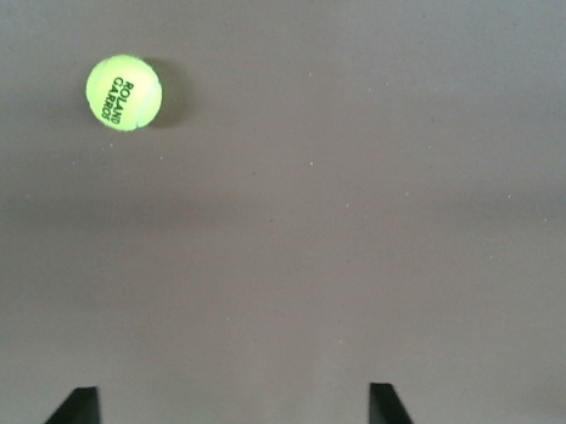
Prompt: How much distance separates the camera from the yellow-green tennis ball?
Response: 16.4 inches

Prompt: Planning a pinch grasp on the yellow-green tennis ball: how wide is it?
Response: 2.6 inches

